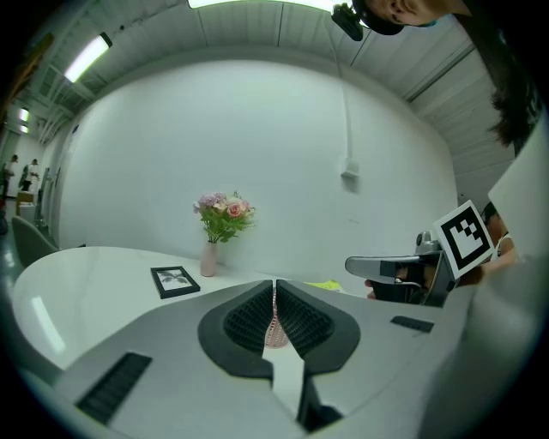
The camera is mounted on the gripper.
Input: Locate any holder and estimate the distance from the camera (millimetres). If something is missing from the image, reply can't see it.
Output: column 276, row 333, 200mm
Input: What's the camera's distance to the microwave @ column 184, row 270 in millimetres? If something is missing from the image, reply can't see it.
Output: can't see it
